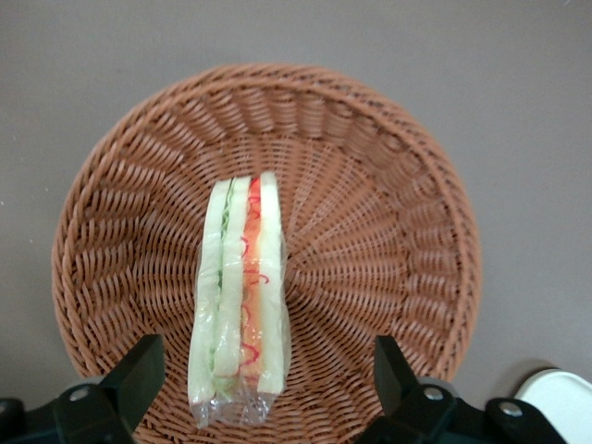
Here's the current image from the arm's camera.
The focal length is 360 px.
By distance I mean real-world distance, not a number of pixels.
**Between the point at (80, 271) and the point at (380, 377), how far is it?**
I get 8.4 in.

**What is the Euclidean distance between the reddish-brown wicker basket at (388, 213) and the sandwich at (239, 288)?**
Somewhere around 5.7 in.

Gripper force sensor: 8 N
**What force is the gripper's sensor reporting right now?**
8 N

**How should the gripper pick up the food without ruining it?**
Gently, with a light squeeze

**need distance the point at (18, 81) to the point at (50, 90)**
About 0.9 in apart.

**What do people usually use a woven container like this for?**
Holding or serving items

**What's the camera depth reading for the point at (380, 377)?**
Around 5.3 in.

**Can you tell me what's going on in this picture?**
A plastic-wrapped sandwich lies in a round wicker basket on a grey surface, with two black gripper fingers at the bottom edge and part of a white round object at the lower right.

